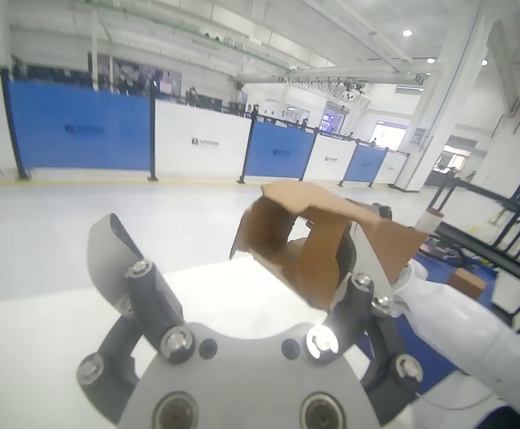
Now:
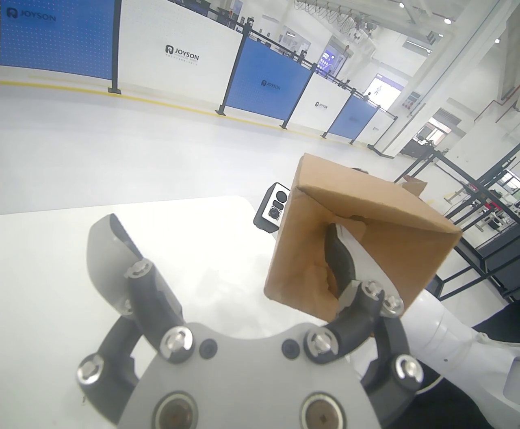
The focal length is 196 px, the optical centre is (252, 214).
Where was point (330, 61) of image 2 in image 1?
[331, 121]
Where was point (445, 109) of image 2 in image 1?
[456, 135]
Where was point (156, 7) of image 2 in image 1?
[181, 112]
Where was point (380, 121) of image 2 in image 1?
[393, 161]
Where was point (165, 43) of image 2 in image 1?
[191, 137]
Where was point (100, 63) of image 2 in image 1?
[141, 159]
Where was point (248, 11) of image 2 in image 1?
[253, 99]
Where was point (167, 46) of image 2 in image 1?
[193, 139]
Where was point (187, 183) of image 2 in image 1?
[217, 248]
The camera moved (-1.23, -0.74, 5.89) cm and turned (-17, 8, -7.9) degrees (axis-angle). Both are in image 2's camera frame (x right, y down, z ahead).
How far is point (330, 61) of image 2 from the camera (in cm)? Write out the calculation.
Same point in image 1: (331, 121)
Lens distortion: too large to triangulate
Depth by eye ≈ 536.1 cm
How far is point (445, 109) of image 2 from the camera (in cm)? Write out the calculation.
Same point in image 1: (456, 135)
Lens distortion: too large to triangulate
Depth by eye ≈ 535.5 cm
